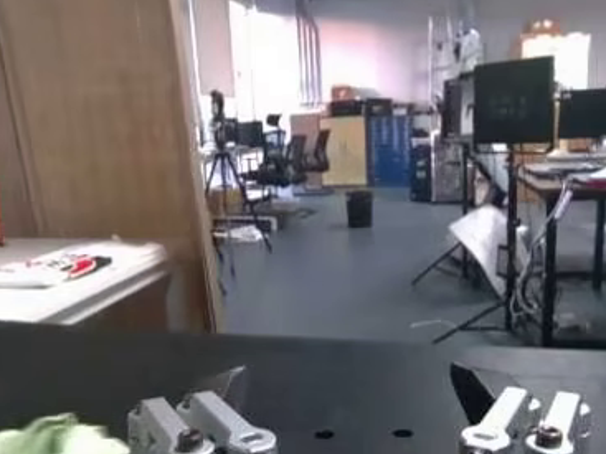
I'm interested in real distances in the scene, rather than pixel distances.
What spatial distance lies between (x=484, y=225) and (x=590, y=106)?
3.829 ft

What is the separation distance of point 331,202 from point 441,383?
6433 millimetres

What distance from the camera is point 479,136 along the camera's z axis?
222.2 centimetres

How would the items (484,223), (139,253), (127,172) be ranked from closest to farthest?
(139,253), (127,172), (484,223)

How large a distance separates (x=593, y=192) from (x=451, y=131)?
4.294 ft

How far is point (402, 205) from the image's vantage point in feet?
21.231

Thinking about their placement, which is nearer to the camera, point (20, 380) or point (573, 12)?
point (20, 380)

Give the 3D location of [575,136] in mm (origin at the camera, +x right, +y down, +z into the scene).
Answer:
(1859, -617, 3645)

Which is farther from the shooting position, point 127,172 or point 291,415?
point 127,172

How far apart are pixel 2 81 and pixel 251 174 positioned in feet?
15.578

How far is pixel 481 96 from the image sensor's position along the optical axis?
219.4 cm

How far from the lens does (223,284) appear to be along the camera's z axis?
382.9cm

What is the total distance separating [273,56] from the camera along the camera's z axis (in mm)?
7186

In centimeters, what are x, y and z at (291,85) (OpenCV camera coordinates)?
(-14.6, -188.0, 733.2)

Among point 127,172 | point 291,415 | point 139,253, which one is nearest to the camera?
point 291,415

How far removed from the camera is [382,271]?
381.5 centimetres

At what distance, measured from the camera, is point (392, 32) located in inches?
278.97

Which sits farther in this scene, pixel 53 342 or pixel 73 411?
pixel 53 342

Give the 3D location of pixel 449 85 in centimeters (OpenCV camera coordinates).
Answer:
(83.0, -79.6, 306.0)

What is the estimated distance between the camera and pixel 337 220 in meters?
5.824

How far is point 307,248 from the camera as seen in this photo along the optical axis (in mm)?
4655

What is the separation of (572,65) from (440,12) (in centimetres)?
175.9

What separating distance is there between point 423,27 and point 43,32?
20.546 feet
